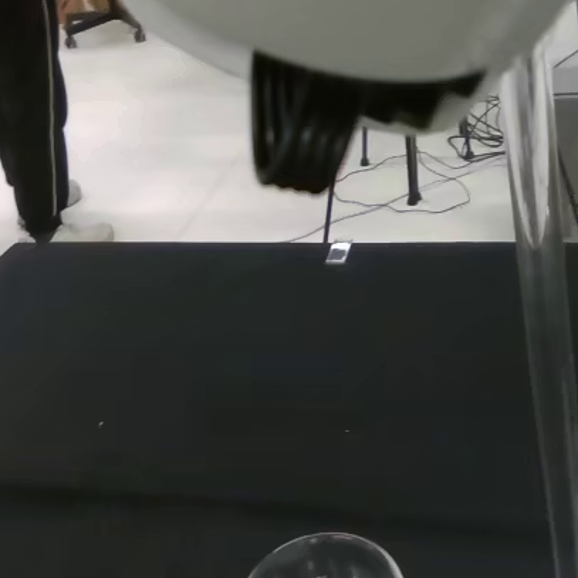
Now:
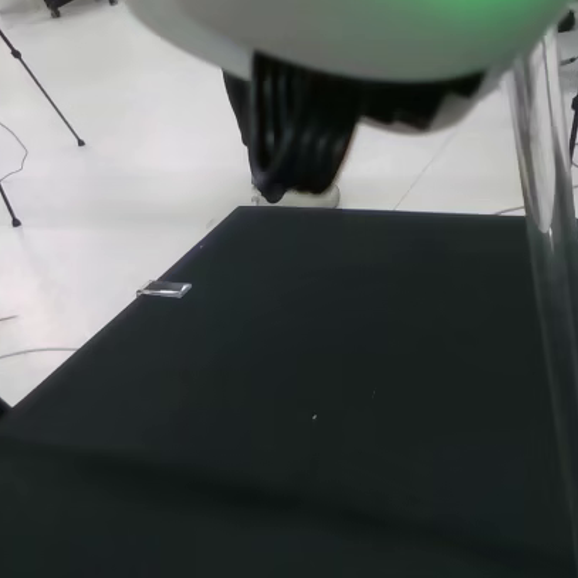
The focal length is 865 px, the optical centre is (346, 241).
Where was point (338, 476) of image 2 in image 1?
[126, 468]
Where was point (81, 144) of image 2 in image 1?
out of view
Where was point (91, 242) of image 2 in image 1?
out of view
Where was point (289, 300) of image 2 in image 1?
[72, 325]
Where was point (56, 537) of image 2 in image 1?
out of view
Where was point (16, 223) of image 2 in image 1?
out of view
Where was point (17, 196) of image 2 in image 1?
out of view
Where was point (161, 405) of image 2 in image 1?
out of view
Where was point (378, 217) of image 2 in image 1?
[154, 248]
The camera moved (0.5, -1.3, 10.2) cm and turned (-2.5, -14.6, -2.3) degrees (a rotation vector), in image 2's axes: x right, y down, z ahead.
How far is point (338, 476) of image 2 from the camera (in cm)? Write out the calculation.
Same point in image 1: (126, 468)
Lens distortion: small
Corrected for the turn = (126, 468) rotated by (2.5, 14.6, 2.3) degrees = (344, 417)
Shift in y = 417 - 476 = -59 px
Pixels from centre = 417 - 241 = 176 px
Depth = (focal length * move down - pixels from centre * move ahead) / shift = (865 * (-1.3) - 176 * 10.2) / (-59) = (-1124.5 - 1795.2) / (-59) = -2919.7 / (-59) = 49.5 cm
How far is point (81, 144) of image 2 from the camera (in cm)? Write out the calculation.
Same point in image 1: out of view, so can't triangulate
Estimated depth ≈ 342.0 cm
